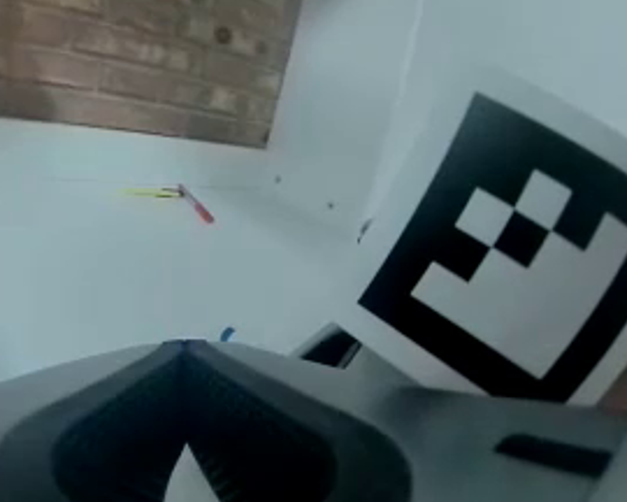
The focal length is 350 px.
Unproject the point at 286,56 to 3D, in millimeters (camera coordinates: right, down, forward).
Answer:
(-36, -409, 688)

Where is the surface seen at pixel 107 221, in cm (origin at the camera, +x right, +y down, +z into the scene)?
(-22.1, -2.5, 34.0)

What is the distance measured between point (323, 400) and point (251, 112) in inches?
27.43

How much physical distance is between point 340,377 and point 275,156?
627 millimetres

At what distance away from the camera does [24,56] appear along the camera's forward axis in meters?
0.320

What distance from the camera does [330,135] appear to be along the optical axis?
23.62 inches

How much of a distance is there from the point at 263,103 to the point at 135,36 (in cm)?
32.0

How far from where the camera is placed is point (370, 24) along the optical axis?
0.517 m

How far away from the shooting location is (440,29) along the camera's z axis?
472 mm

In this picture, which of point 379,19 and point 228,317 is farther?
point 379,19

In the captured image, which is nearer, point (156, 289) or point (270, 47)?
point (156, 289)

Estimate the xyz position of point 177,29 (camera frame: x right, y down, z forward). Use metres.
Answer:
(-0.207, -0.371, 0.479)

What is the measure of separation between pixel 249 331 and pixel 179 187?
13.72 inches

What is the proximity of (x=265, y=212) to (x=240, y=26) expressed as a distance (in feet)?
1.182

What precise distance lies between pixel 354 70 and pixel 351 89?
0.031 m

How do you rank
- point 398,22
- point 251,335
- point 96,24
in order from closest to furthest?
point 251,335 → point 96,24 → point 398,22

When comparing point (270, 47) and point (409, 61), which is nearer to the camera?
point (409, 61)

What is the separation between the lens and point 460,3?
17.57 inches

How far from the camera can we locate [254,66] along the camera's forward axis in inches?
25.11

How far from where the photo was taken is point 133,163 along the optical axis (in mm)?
466

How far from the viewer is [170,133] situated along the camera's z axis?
0.569 meters

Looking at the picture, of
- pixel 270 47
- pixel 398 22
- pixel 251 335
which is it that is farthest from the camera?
pixel 270 47

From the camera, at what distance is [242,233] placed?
17.92 inches
